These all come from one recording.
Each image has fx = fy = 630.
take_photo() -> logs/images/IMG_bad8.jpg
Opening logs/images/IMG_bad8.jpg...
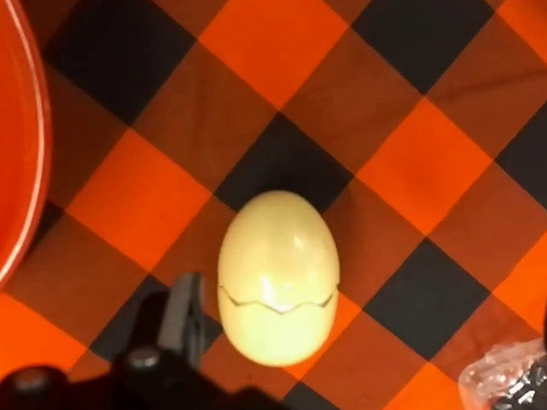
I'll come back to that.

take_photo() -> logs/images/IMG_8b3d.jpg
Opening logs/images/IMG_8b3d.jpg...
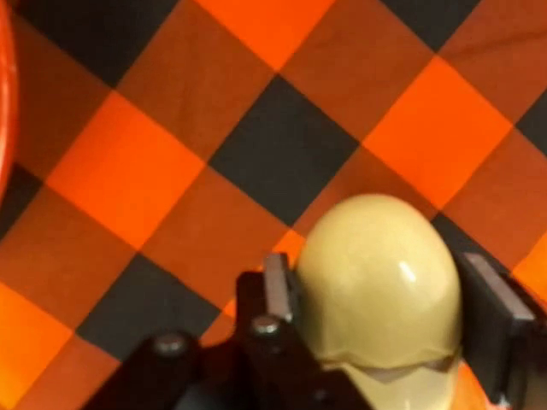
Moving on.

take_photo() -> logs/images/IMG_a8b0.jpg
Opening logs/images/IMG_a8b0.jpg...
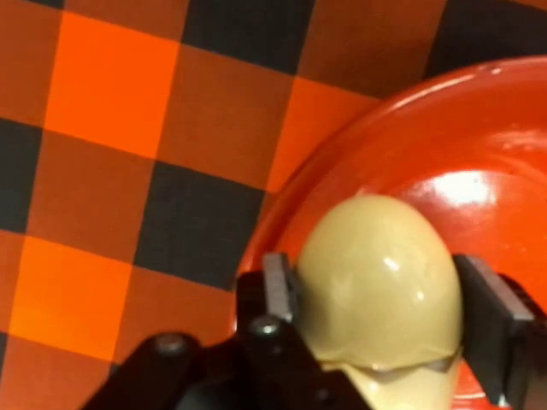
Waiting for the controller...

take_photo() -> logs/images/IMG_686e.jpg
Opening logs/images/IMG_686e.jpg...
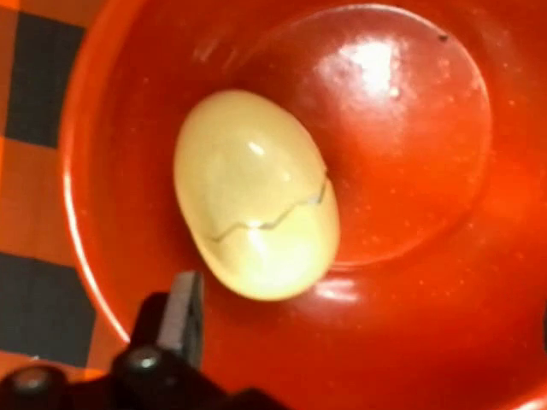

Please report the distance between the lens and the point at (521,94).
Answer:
19.9 cm
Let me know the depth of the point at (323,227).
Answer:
17.7 cm
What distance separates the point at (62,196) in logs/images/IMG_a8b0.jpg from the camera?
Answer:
22.9 cm
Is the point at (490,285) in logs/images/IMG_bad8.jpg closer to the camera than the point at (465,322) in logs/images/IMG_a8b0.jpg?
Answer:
no
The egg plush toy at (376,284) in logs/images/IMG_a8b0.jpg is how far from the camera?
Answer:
14.8 cm
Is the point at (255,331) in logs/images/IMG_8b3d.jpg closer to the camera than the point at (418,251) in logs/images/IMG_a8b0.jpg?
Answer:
yes
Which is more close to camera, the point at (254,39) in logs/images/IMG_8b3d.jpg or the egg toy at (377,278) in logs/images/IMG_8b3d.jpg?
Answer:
the egg toy at (377,278) in logs/images/IMG_8b3d.jpg
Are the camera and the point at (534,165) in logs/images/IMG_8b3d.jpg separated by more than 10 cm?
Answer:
yes
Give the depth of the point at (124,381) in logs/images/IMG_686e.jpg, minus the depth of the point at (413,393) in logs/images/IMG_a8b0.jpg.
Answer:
-4.2 cm
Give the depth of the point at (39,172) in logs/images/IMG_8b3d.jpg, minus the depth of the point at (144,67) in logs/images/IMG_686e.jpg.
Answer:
4.9 cm
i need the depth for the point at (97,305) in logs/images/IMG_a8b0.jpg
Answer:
23.8 cm
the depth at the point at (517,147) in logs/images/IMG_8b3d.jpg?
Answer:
23.4 cm
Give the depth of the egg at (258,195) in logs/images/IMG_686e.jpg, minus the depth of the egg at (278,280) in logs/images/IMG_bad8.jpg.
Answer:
-3.1 cm
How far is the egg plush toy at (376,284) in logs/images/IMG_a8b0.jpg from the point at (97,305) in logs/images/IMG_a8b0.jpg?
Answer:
13.0 cm
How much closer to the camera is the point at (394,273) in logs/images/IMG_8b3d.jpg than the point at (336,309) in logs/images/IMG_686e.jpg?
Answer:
6.9 cm
